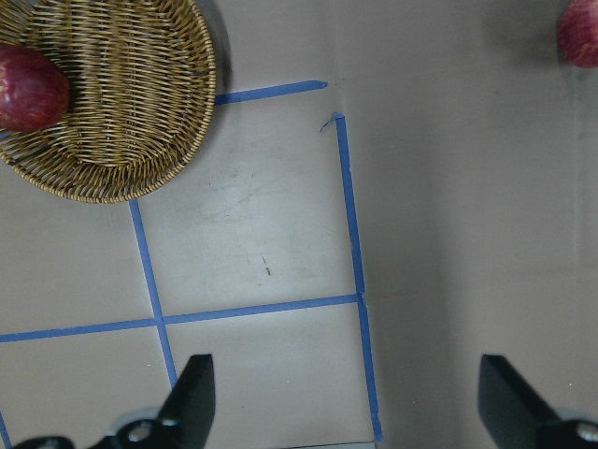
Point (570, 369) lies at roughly 0.502 metres from the camera.
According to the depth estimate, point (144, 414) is 0.539 metres from the camera.
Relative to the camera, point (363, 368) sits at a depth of 0.512 metres.
